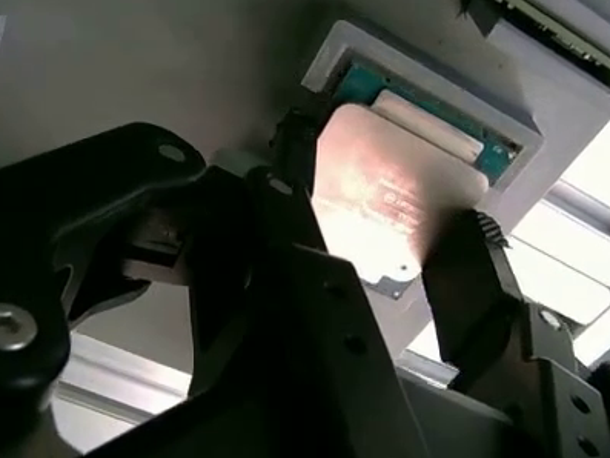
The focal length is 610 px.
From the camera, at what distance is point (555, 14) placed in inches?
4.54

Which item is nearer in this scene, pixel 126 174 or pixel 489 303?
pixel 126 174

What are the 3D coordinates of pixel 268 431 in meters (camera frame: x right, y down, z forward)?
(-0.004, 0.024, 0.071)

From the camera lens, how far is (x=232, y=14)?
0.468 feet

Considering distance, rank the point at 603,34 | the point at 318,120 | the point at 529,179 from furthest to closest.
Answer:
the point at 529,179, the point at 318,120, the point at 603,34

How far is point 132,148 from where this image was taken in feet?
0.338

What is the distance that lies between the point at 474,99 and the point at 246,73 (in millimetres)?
55

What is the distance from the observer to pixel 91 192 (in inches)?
3.56

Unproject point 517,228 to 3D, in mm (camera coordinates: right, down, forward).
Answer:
(64, 0, 179)

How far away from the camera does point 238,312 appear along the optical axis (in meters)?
0.095

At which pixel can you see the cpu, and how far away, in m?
[380,183], 0.145 m

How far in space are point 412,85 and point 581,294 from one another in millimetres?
102

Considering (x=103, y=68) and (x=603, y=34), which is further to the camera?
(x=103, y=68)

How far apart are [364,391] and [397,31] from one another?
97 mm

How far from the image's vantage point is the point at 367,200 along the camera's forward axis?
14.7cm

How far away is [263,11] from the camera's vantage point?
0.142m

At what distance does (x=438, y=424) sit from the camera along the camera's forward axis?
0.080m

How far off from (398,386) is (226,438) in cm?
2.2
